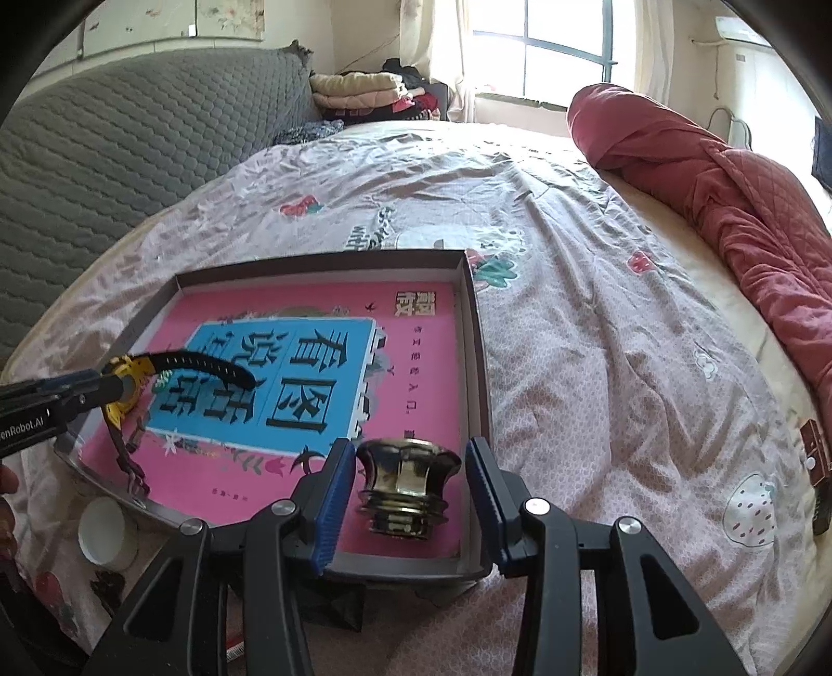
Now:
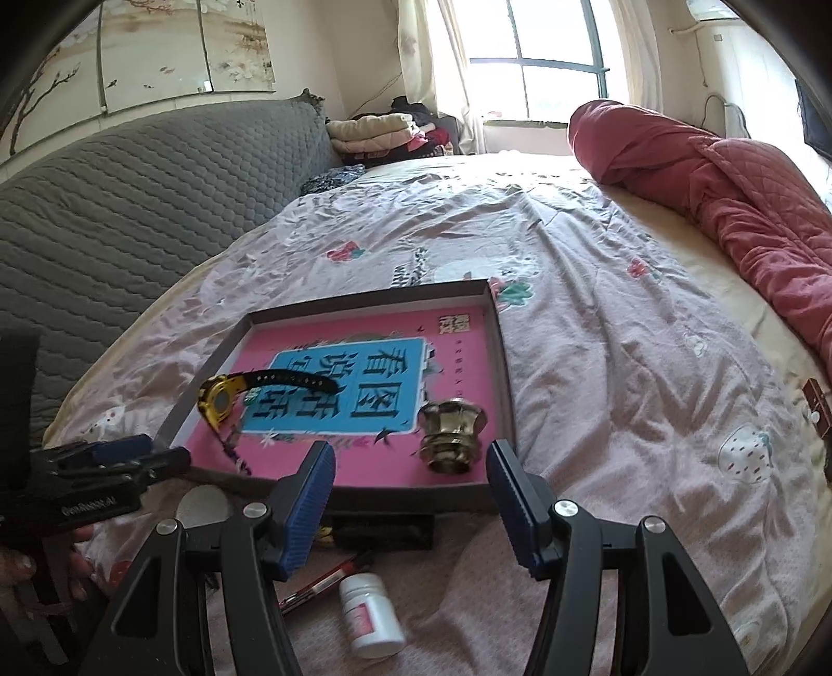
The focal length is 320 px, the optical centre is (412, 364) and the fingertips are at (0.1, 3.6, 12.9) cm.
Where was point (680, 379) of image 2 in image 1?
[690, 408]
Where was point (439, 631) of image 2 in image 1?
out of view
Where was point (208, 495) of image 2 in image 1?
[108, 512]
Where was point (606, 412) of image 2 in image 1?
[605, 448]
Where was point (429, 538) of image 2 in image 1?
[358, 615]
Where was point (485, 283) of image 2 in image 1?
[460, 254]
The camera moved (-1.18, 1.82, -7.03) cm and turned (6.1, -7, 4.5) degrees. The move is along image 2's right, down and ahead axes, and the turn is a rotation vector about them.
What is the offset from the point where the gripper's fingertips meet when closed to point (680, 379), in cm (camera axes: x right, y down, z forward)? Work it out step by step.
Same point in image 1: (690, 408)
Lens distortion: too large to triangulate
Depth by eye ≈ 20.6 cm
Right of the camera ≈ 23.4 cm
Down from the camera ≈ 1.3 cm
From the fingertips = (right, down, depth) − fingertips = (23.4, 1.3, 20.6) − (0.1, 3.6, 12.9) = (23.3, -2.3, 7.7) cm
Between the fingers? no
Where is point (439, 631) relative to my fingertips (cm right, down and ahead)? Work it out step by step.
Same point in image 1: out of view, so can't triangulate
Depth by eye ≈ 12.2 cm
Right of the camera ≈ 1.4 cm
Down from the camera ≈ 13.8 cm
From the fingertips = (right, down, depth) − fingertips = (1.4, 13.8, 12.2) − (0.1, 3.6, 12.9) = (1.3, 10.2, -0.7) cm
Between the fingers? no
